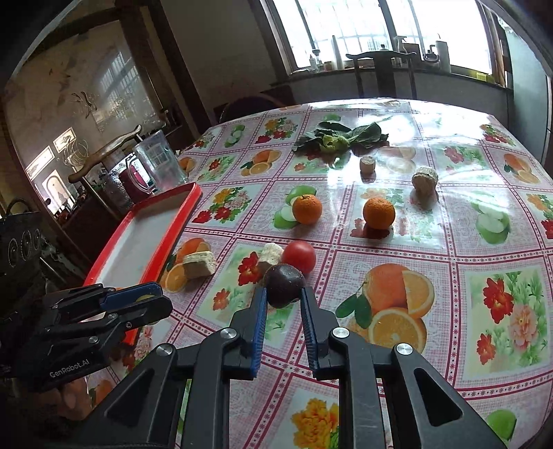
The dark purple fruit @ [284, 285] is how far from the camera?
120 mm
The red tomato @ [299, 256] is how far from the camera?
184 mm
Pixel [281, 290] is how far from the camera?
120 mm
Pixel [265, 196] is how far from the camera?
312 mm
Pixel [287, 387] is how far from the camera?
129 mm
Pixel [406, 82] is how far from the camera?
905 mm
